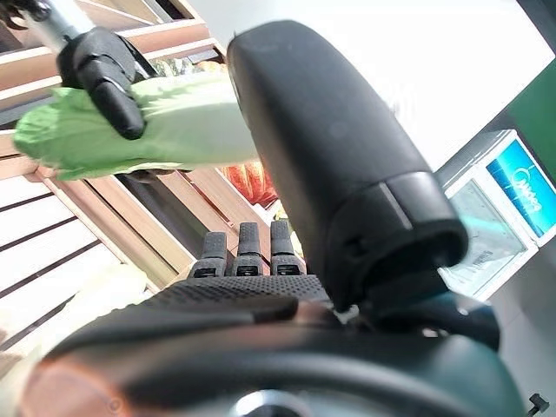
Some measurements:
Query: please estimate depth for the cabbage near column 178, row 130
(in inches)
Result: It's roughly 8.2 in from the lens.
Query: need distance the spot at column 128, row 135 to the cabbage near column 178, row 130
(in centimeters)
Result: My estimate is 3.8 cm.
